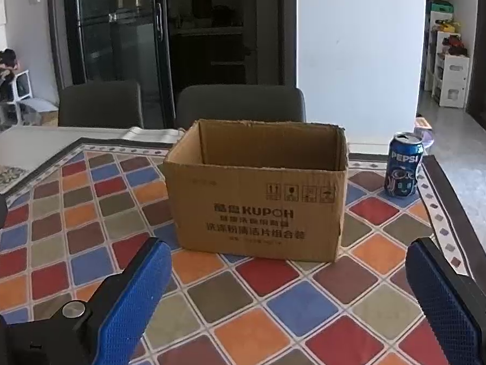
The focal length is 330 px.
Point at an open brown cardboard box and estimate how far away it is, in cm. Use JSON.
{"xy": [260, 192], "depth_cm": 39.9}
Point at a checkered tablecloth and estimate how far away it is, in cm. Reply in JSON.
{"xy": [284, 314], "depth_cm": 36.3}
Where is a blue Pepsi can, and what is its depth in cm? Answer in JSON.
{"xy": [403, 165], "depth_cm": 55.7}
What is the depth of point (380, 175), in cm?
66.7
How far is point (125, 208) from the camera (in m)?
0.555
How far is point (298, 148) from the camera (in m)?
0.525
